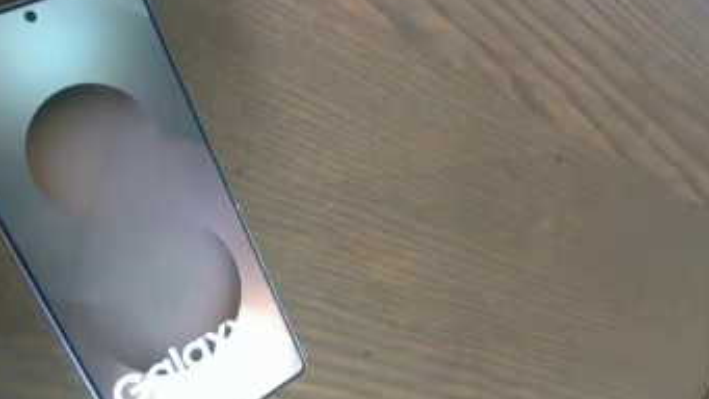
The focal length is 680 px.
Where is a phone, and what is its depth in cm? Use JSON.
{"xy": [50, 80], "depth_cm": 21.6}
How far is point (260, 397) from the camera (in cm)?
26.6
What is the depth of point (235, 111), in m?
0.26
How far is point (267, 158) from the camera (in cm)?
27.1
